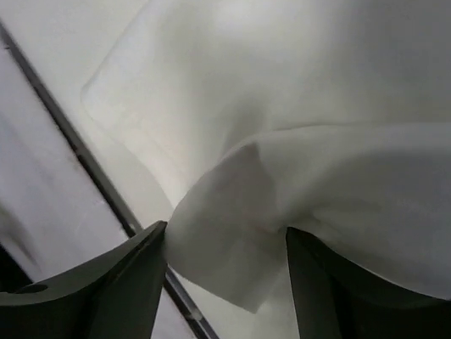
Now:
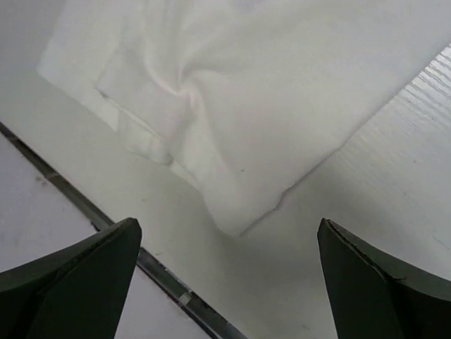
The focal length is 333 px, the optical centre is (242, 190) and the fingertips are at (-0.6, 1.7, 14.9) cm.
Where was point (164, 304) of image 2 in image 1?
[177, 317]
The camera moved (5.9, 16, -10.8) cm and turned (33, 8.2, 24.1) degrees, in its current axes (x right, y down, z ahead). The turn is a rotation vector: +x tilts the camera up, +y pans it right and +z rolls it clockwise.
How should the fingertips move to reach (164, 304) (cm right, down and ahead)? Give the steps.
Match in image 1: (177, 317)
Lens distortion: small
Corrected for the turn = (177, 317) rotated by (-33, -8.2, -24.1) degrees = (225, 701)
Parallax in y = 701 - 304 = 397 px
Pixels from centre = 701 - 190 = 511 px
Depth = (focal length * move down - pixels from centre * move ahead) / parallax = (333 * 16 - 511 * (-10.8)) / 397 = (5328 - (-5518.8)) / 397 = 10846.8 / 397 = 27.3 cm
Right of the camera = (x - centre x) * depth / focal length = (164 - 242) * 27.3 / 333 = -6.4 cm
Down from the camera = (y - centre y) * depth / focal length = (304 - 190) * 27.3 / 333 = 9.3 cm
Offset = (right, down, depth) - fingertips = (-6.4, 9.3, 27.3) - (-0.6, 1.7, 14.9) = (-5.8, 7.6, 12.4) cm
Would closing now pinch that exact spot? no
